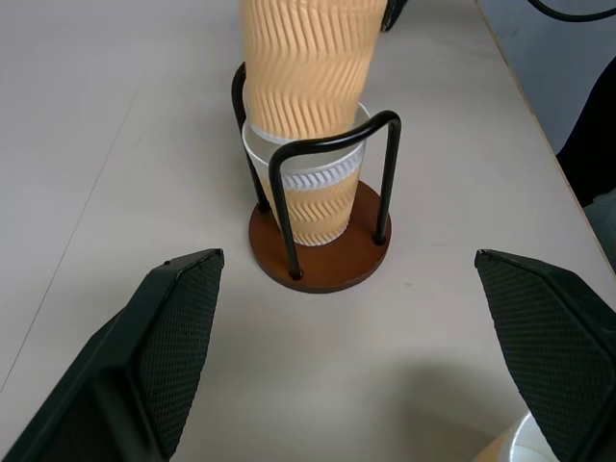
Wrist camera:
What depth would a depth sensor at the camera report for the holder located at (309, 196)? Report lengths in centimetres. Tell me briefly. Estimated at 21.0 cm.
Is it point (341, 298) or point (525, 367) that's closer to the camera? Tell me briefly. Should be point (525, 367).
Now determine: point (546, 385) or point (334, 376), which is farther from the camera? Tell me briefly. Looks like point (334, 376).
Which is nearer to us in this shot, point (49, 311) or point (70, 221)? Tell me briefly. Point (49, 311) is closer.
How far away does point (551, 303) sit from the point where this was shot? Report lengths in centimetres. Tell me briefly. Maybe 7.3 cm.
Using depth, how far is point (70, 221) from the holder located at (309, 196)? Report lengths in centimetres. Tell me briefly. 21.1 cm
